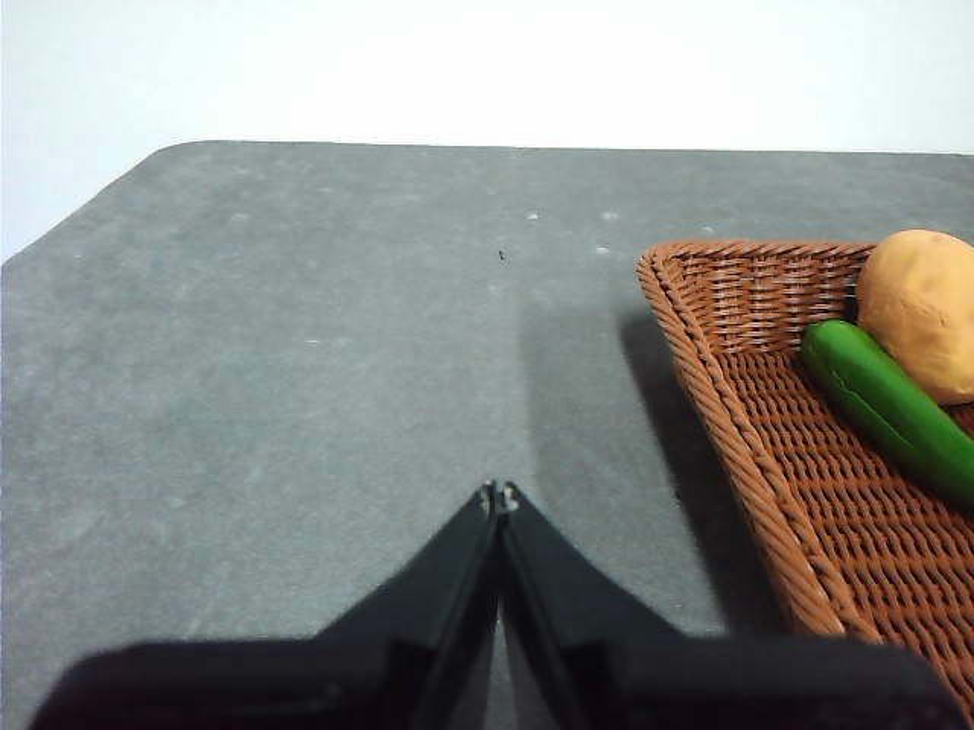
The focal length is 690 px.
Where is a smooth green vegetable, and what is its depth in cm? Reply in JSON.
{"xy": [860, 379], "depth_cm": 31.5}
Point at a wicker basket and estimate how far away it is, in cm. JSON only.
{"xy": [868, 555], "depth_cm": 26.2}
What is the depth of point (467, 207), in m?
0.589
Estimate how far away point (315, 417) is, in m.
0.343
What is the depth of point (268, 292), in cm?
45.1
